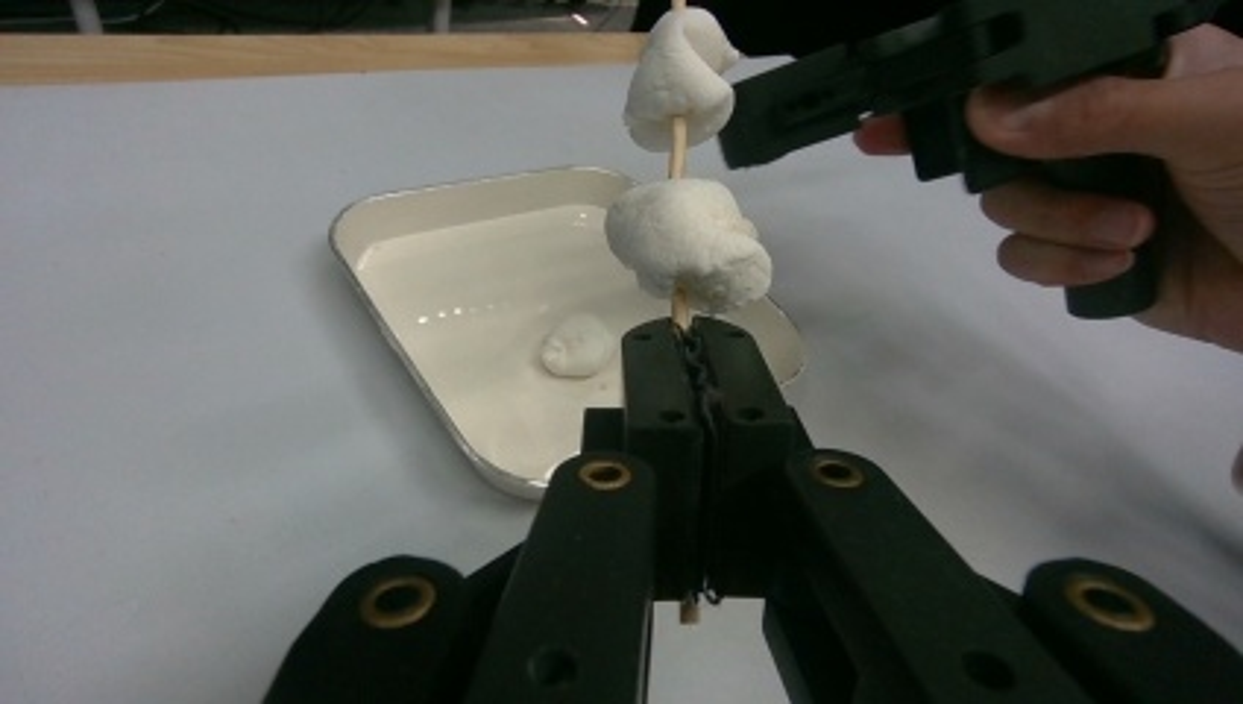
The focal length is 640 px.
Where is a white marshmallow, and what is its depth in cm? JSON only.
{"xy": [678, 86], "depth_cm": 14.6}
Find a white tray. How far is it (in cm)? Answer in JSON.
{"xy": [476, 256], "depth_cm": 27.0}
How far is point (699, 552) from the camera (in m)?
0.083
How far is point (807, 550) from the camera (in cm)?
6.6
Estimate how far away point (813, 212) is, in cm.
38.0
